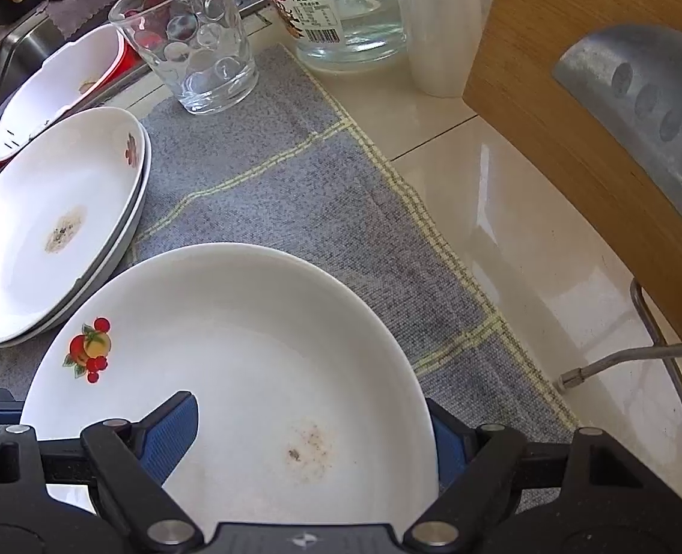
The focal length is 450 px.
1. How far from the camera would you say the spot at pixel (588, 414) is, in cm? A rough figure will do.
From where the picture was taken, the spot at pixel (588, 414) is about 16 cm away.
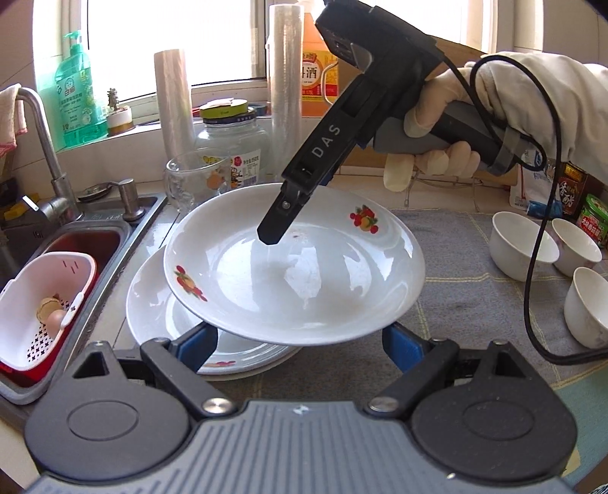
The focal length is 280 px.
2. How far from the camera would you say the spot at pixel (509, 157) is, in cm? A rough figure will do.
From where the picture was taken, the spot at pixel (509, 157) is about 16 cm away.
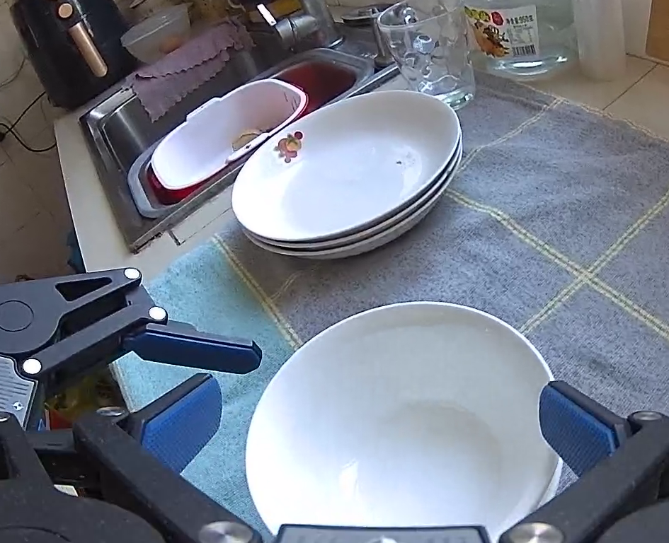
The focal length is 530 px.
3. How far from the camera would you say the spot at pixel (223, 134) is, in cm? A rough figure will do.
From where the picture was taken, the spot at pixel (223, 134) is about 71 cm away.
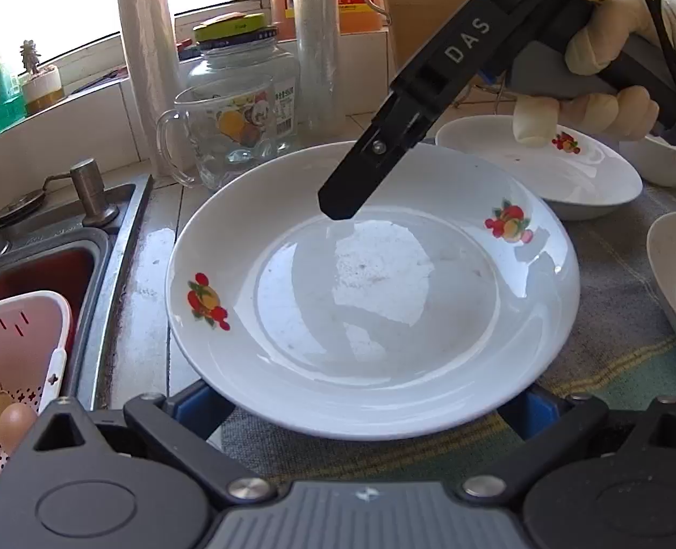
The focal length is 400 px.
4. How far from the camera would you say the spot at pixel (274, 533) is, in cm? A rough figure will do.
From where the picture was taken, the spot at pixel (274, 533) is about 5 cm away.
